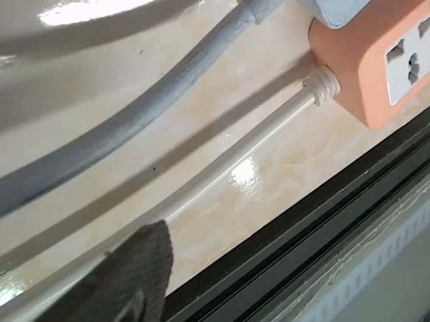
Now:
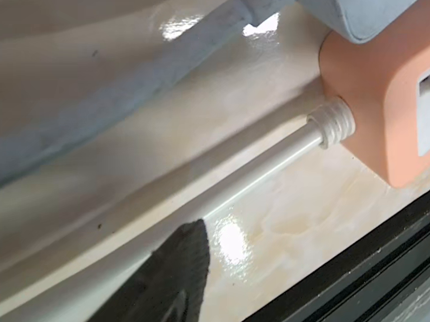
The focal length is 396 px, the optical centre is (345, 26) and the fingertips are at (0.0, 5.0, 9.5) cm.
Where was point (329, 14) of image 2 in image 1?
[312, 8]
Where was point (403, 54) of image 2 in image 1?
[372, 34]
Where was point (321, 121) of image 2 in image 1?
[313, 87]
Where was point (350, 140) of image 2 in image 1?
[336, 97]
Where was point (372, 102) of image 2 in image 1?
[350, 72]
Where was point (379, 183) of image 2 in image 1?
[360, 125]
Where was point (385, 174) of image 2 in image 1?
[364, 120]
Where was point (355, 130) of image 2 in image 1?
[340, 90]
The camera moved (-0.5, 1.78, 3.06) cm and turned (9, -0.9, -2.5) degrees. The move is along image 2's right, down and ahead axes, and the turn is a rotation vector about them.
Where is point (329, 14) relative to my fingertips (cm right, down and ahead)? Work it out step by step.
Match in image 1: (312, 8)
Lens distortion: small
Corrected for the turn = (312, 8) rotated by (-9, 0.9, 2.5) degrees = (318, 69)
Parallax in y = 69 - 14 = 55 px
Pixels from centre = 69 - 26 = 43 px
Depth = (focal length × move down - pixels from centre × move ahead) / parallax = (396 × 1.78 - 43 × 3.06) / 55 = (704.88 - 131.58) / 55 = 573.3 / 55 = 10.4 cm
Right of the camera = (x - centre x) × depth / focal length = (329 - 345) × 10.4 / 396 = -0.4 cm
Down from the camera = (y - centre y) × depth / focal length = (14 - 26) × 10.4 / 396 = -0.3 cm
Offset = (right, down, depth) - fingertips = (-0.4, -0.3, 10.4) - (0.0, 5.0, 9.5) = (-0.4, -5.3, 0.9) cm
Between the fingers? no
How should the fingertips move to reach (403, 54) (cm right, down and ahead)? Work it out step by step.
Match in image 1: (372, 34)
Lens distortion: small
Corrected for the turn = (372, 34) rotated by (-9, 0.9, 2.5) degrees = (377, 98)
Parallax in y = 98 - 54 = 44 px
Pixels from centre = 98 - 26 = 72 px
Depth = (focal length × move down - pixels from centre × move ahead) / parallax = (396 × 1.78 - 72 × 3.06) / 44 = (704.88 - 220.32) / 44 = 484.56 / 44 = 11.0 cm
Right of the camera = (x - centre x) × depth / focal length = (403 - 345) × 11.0 / 396 = 1.6 cm
Down from the camera = (y - centre y) × depth / focal length = (54 - 26) × 11.0 / 396 = 0.8 cm
Offset = (right, down, depth) - fingertips = (1.6, 0.8, 11.0) - (0.0, 5.0, 9.5) = (1.6, -4.2, 1.5) cm
Between the fingers? no
